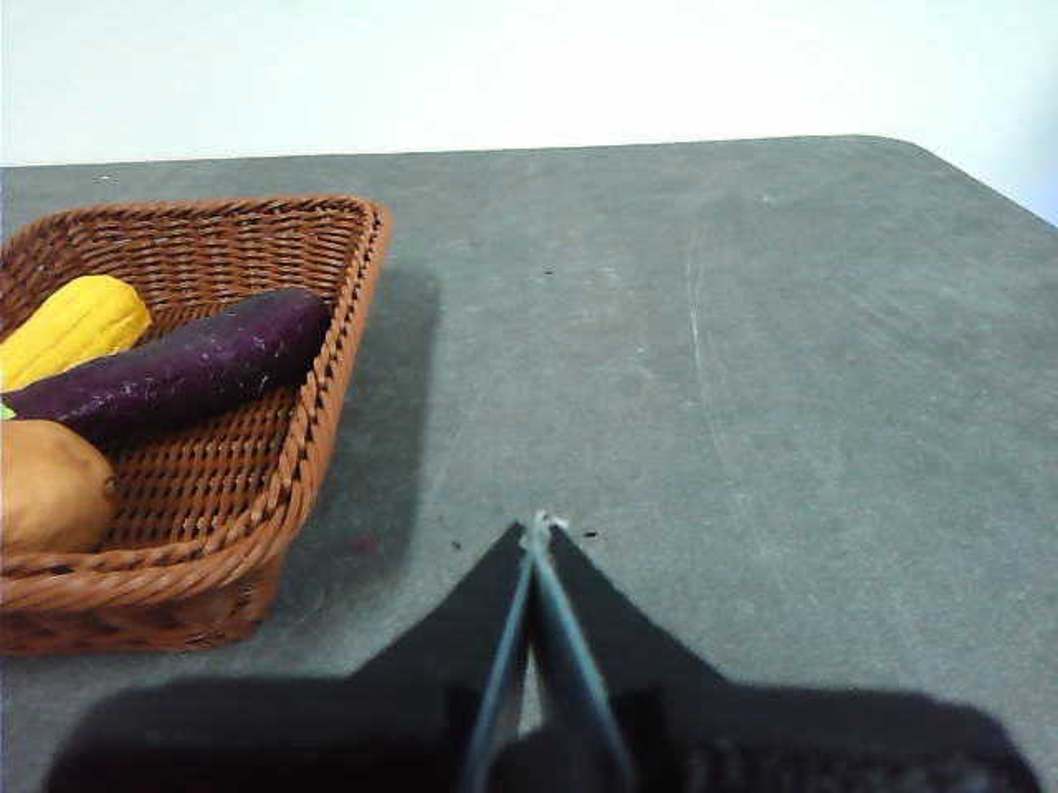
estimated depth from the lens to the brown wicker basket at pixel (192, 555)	20.5 centimetres
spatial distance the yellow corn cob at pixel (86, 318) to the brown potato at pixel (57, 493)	13.7 centimetres
